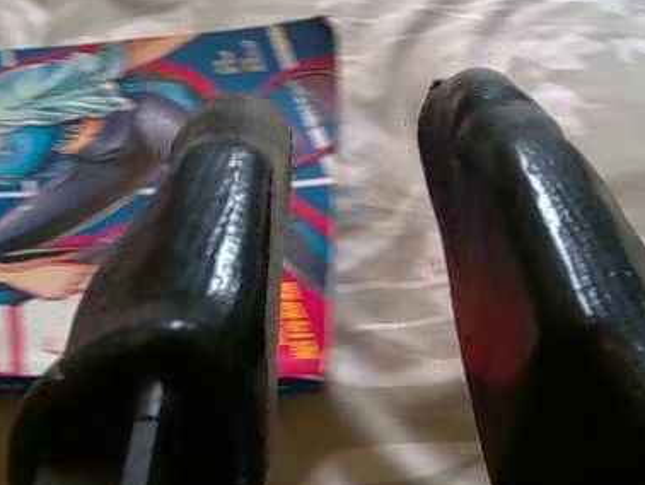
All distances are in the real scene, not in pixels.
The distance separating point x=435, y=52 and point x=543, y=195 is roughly 248 millimetres.
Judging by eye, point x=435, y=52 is 299 millimetres from the camera.
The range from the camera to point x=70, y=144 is 262 millimetres.
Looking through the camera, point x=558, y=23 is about 304 millimetres away.
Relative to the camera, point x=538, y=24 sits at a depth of 304 millimetres.
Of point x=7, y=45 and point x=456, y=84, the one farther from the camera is point x=7, y=45.
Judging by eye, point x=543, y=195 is 66 millimetres from the camera.
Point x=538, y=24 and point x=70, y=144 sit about 209 millimetres from each other.
